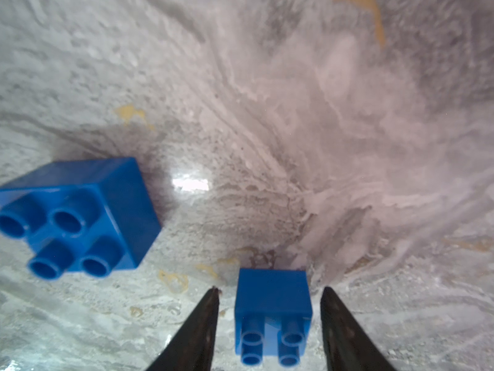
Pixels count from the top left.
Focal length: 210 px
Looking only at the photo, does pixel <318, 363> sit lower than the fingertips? yes
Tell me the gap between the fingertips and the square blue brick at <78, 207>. 78 mm
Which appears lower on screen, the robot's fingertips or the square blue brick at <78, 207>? the robot's fingertips
